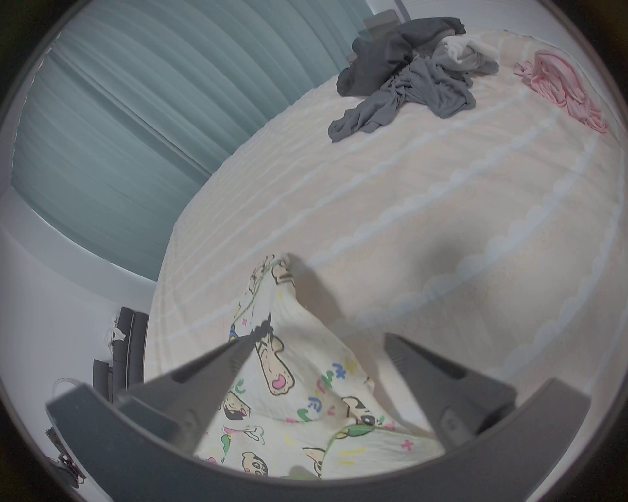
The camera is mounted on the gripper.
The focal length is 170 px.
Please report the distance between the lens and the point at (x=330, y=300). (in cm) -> 15.0
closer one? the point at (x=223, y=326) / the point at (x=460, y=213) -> point at (x=460, y=213)
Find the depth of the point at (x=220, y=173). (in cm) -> 73.8
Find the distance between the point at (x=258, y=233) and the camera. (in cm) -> 26.9
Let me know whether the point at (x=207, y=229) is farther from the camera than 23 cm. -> yes
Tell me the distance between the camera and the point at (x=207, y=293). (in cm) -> 28.3
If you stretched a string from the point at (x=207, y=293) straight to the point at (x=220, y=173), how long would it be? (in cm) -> 70.8
